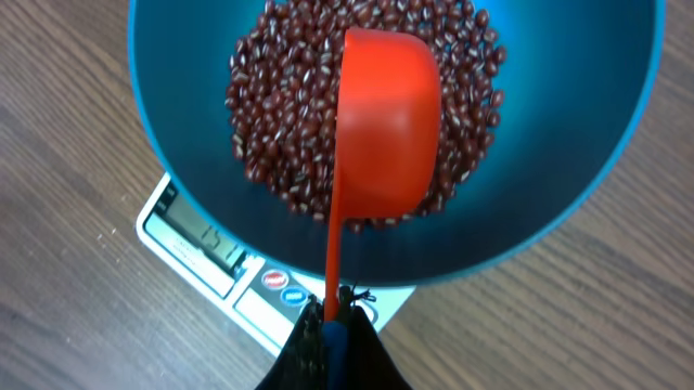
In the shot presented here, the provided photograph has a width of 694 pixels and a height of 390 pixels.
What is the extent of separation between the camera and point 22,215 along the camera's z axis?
0.770 feet

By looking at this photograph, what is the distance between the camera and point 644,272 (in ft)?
0.651

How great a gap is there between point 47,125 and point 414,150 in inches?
10.10

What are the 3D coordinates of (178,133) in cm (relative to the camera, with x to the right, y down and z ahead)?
(-6.0, -2.2, 12.7)

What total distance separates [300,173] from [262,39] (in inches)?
2.69

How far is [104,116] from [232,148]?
136 millimetres

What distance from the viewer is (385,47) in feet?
0.348

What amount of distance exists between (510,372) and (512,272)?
5.9cm

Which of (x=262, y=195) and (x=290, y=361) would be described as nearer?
(x=290, y=361)

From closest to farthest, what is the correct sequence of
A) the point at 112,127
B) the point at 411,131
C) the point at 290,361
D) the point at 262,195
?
the point at 290,361, the point at 411,131, the point at 262,195, the point at 112,127

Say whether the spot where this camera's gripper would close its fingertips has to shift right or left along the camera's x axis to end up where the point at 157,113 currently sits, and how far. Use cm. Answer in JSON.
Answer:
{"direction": "left", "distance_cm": 6.5}

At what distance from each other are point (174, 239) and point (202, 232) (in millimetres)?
18

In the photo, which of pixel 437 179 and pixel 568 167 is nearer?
pixel 568 167

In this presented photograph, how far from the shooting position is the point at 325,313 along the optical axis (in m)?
0.081

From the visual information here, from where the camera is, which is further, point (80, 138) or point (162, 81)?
point (80, 138)

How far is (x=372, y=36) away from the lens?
11.0cm

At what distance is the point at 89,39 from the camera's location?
23.0cm

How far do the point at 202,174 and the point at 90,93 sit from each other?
165 mm

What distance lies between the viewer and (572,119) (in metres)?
0.125

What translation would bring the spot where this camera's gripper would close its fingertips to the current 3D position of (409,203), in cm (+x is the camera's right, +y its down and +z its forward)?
(2.1, -3.2, 1.7)

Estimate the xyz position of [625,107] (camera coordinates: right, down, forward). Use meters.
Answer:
(0.084, -0.026, 0.105)

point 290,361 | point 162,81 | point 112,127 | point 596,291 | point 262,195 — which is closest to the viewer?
point 290,361

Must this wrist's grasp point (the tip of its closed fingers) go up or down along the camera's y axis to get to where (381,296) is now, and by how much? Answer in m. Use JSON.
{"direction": "down", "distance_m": 0.021}

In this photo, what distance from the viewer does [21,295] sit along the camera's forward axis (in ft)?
0.771

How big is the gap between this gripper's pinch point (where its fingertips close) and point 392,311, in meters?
0.103

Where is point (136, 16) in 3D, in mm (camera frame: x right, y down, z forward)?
(-71, -60, 118)

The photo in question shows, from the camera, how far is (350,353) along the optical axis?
69 millimetres
